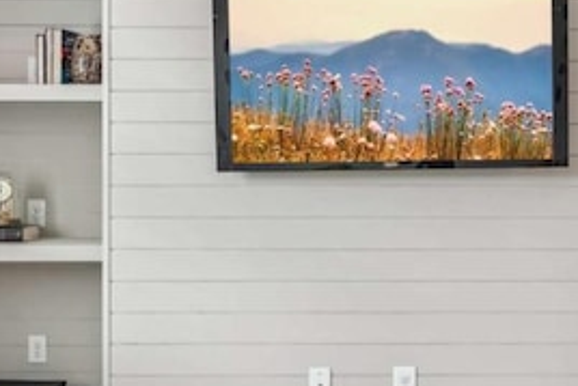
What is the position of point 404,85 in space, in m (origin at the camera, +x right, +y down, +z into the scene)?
(0.42, -0.39, 3.23)

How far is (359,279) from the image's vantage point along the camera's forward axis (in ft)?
11.0

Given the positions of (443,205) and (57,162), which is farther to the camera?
(57,162)

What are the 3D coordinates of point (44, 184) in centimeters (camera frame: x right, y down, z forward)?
(-104, -4, 408)

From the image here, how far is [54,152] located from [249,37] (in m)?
1.22

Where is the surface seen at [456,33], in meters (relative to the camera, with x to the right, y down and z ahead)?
(0.60, -0.57, 3.19)

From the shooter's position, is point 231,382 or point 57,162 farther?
point 57,162

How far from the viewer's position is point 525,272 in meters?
3.27

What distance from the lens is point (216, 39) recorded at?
3.32 meters

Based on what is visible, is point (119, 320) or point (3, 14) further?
point (3, 14)

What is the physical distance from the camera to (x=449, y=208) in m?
3.30

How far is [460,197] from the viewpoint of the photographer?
330cm

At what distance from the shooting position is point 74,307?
410cm

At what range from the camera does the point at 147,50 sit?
342 centimetres

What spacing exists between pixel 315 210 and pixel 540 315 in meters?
0.92

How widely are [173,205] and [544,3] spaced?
154 cm

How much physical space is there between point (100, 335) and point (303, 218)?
4.06 feet

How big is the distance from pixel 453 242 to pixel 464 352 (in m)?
0.41

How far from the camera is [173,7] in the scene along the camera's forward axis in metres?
3.40

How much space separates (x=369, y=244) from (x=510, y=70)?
0.82m

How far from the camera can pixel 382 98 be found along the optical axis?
324cm
